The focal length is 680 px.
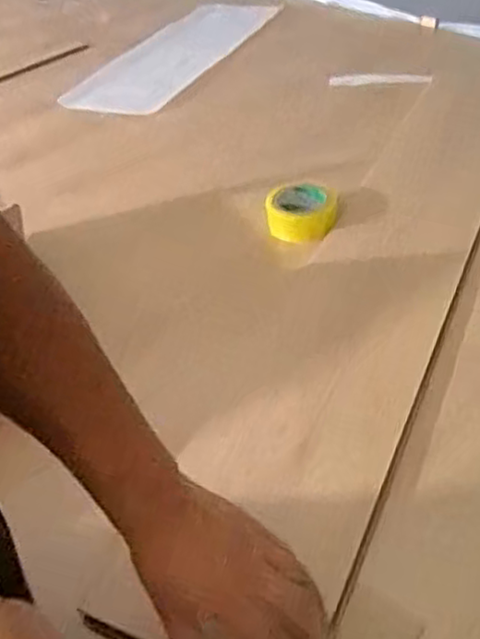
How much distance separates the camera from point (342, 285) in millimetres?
930

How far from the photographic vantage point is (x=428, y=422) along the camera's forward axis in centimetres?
73.7

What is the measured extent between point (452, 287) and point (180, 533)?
51.9cm

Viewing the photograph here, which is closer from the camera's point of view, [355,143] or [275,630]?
[275,630]

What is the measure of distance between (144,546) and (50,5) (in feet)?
7.134

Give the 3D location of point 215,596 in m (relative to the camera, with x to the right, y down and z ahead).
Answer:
(-0.014, 0.192, 0.526)

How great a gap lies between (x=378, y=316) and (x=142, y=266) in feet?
1.156

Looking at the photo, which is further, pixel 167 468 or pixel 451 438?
pixel 451 438

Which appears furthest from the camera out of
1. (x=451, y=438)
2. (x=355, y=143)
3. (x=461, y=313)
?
(x=355, y=143)

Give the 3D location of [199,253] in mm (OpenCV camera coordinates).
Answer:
(-57, -104, 1025)

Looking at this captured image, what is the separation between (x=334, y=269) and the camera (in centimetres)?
95.1

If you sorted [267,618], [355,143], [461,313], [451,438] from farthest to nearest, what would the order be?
[355,143] > [461,313] > [451,438] > [267,618]

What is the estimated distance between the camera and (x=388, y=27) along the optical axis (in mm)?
1671

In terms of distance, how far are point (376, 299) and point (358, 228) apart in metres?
0.137

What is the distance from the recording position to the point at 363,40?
169.9 cm

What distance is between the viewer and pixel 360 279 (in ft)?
3.054

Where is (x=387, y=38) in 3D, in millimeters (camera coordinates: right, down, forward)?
(386, -739, 1669)

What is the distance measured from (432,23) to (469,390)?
118.3 cm

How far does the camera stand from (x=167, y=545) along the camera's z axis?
1.702ft

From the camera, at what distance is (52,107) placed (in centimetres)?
172.4

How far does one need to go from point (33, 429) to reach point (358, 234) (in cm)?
61.5

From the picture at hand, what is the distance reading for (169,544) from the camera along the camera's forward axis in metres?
0.518

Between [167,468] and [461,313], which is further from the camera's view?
[461,313]
